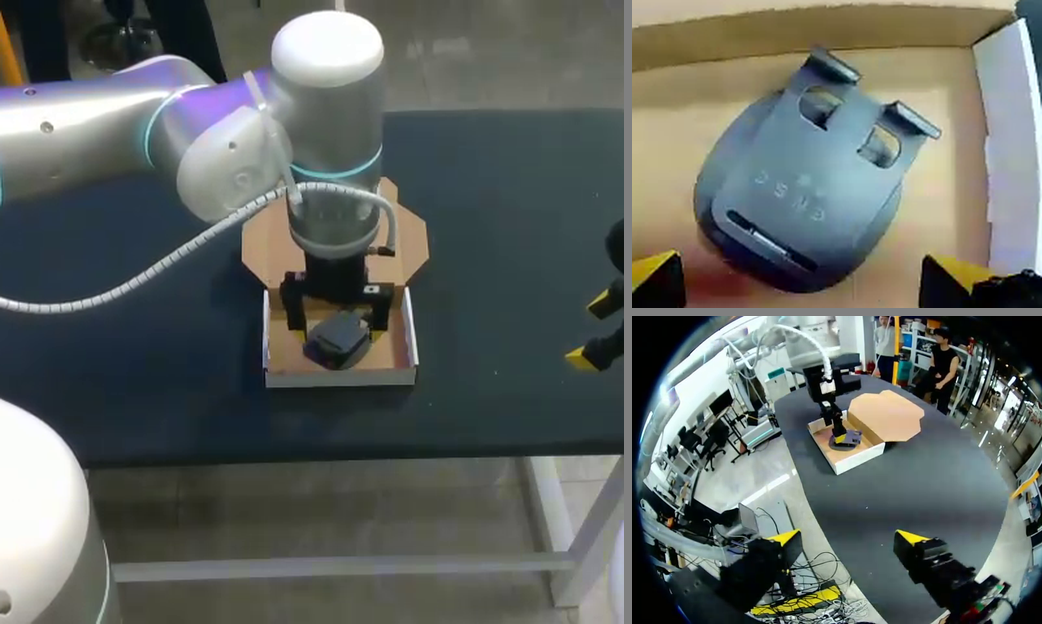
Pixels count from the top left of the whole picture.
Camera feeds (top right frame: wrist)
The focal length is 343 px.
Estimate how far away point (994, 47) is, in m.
0.132
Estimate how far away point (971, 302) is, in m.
0.069
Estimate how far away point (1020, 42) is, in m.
0.113
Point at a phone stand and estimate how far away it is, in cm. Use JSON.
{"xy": [804, 190], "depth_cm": 12.9}
